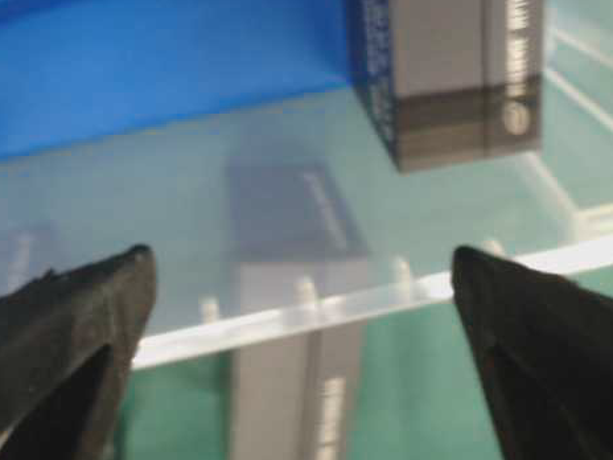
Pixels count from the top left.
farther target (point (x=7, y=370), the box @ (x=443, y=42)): the box @ (x=443, y=42)
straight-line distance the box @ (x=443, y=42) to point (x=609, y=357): 18.9 cm
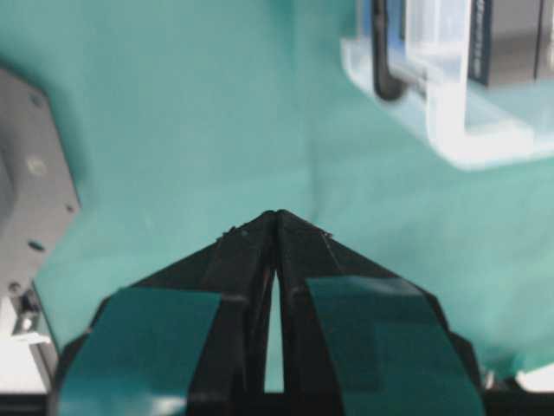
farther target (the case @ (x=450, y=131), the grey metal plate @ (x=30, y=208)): the grey metal plate
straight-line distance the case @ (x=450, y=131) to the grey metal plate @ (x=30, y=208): 29.8 cm
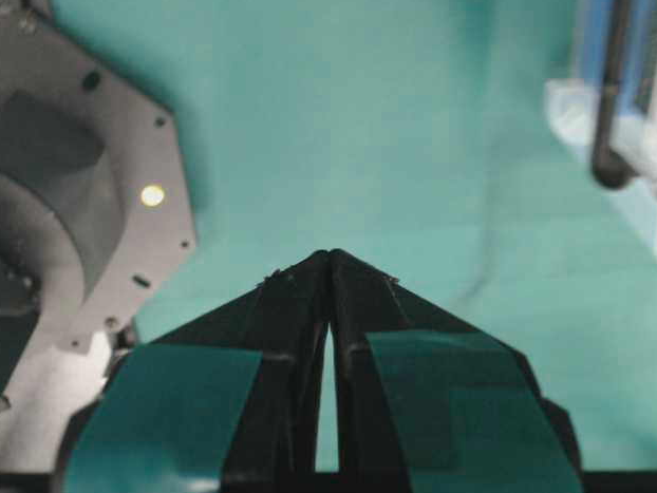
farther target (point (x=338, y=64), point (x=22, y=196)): point (x=338, y=64)
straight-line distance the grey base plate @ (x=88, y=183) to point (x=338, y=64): 15.4 cm
